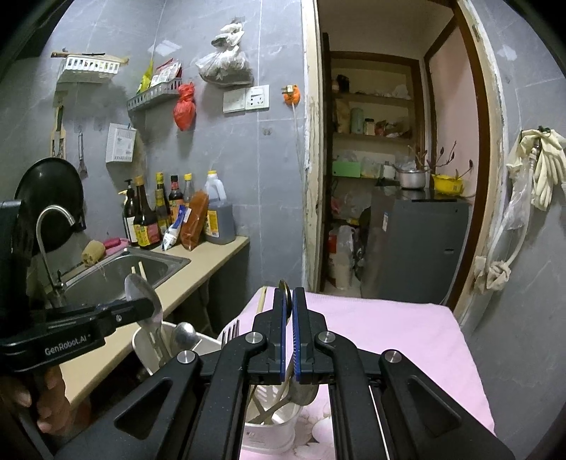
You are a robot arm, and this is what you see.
Is the silver spoon seen at column 137, row 287 nearer to the camera than the spot at column 117, row 183, or the other way round?
=> the silver spoon seen at column 137, row 287
Please report the distance between the lens and the spot at column 398, row 280. In cm, please.
=> roughly 110.7 centimetres
The spot at column 309, row 364 — depth? In cm, please.
=> roughly 6.7 centimetres
Work out how far the spot at column 273, row 90 is from the camera's viewpoint. In cm, please.
=> roughly 60.0 centimetres
What is the depth value of the spot at column 367, row 138? In cm, please.
=> roughly 172.9 centimetres
